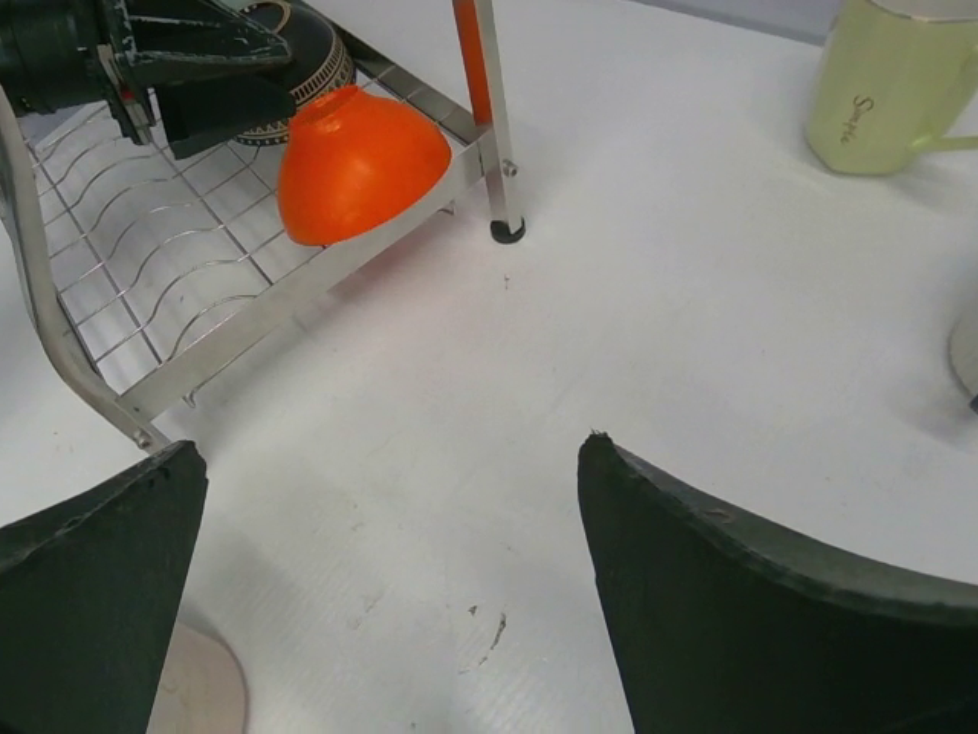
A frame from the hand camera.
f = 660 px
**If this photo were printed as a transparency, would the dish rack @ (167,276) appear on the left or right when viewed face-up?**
left

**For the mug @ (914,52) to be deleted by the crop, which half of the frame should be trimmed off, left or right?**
right

